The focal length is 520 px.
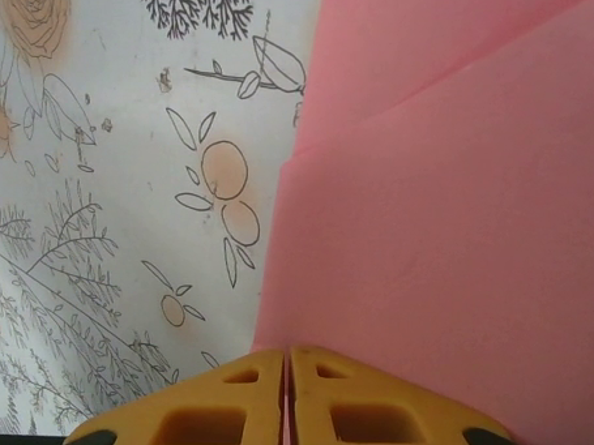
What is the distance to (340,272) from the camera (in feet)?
0.266

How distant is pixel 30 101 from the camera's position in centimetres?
13.8

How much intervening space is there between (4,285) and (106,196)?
10.2cm

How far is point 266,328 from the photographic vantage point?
0.097m

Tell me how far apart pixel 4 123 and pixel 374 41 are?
13.4 cm

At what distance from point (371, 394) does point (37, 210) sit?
12.5cm

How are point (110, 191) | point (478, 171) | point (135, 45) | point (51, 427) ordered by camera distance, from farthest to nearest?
point (51, 427) > point (110, 191) > point (135, 45) > point (478, 171)

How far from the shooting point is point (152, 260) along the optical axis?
0.392ft

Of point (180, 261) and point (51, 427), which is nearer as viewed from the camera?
point (180, 261)

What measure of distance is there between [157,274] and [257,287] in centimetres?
3.4

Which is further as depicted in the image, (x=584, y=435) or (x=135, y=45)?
(x=135, y=45)

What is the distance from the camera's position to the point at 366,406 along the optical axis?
0.074 m

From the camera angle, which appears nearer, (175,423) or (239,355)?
(175,423)

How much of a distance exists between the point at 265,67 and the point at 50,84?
0.076m

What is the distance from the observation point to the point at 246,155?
0.293 ft

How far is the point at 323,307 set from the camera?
0.282ft

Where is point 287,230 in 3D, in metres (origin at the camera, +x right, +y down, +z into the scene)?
(-0.002, 0.001, 0.086)

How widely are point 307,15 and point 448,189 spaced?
0.105 feet

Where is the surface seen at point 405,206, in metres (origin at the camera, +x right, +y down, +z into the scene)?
(0.015, -0.002, 0.070)

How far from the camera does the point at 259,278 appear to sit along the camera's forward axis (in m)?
0.097

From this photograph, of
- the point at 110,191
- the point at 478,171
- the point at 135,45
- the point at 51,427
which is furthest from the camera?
the point at 51,427

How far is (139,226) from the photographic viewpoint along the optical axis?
119 mm

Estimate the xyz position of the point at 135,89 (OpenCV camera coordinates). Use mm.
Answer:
(-34, -28, 105)
